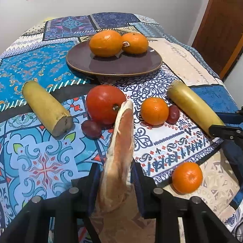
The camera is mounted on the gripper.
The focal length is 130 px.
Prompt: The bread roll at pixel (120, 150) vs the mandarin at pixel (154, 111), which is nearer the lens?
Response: The bread roll

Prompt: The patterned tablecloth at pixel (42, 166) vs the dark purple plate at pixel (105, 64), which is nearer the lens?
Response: The patterned tablecloth

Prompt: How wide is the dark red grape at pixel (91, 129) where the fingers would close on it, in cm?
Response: ~2.7 cm

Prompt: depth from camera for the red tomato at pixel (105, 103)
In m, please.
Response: ~0.133 m

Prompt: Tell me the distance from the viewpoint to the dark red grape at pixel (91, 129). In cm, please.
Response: ~14.2 cm

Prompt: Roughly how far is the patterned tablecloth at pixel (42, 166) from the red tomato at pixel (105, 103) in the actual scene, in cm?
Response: ~10.0 cm

